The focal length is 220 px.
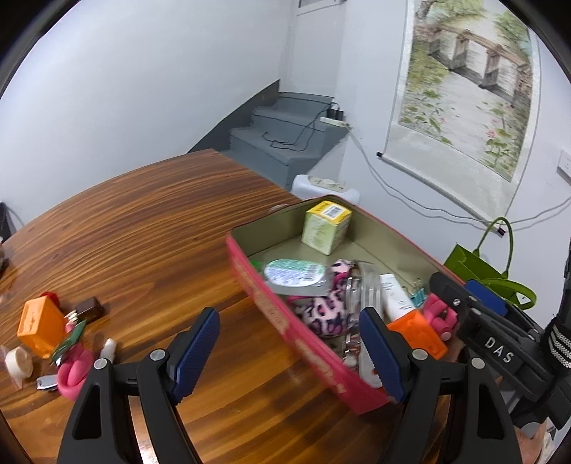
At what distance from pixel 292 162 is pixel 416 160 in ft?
2.21

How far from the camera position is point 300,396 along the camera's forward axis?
0.16 meters

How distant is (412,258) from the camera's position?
0.25 metres

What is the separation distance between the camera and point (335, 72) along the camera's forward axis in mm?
1112

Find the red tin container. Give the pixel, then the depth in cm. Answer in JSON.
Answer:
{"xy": [303, 352], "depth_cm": 17.5}

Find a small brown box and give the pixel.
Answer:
(89, 309)

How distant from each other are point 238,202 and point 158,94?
5.137ft

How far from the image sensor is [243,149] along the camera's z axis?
5.100 feet

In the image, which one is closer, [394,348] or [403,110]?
[394,348]

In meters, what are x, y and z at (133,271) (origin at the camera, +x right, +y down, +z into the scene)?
(-0.212, 0.027, 0.245)

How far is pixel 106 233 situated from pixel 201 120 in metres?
1.60

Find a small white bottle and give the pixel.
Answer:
(107, 348)

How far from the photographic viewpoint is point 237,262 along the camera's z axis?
21.5 cm

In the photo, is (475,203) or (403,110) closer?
(475,203)

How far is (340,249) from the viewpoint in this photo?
0.31 metres

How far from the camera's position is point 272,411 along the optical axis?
0.15 m

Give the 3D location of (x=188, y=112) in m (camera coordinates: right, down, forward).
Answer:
(-0.795, -1.098, 1.349)

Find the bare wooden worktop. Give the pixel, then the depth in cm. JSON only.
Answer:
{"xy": [143, 232], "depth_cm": 30.6}

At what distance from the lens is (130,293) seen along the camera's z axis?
0.22 meters

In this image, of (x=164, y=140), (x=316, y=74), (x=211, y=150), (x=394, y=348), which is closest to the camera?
(x=394, y=348)

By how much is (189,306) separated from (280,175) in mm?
1163
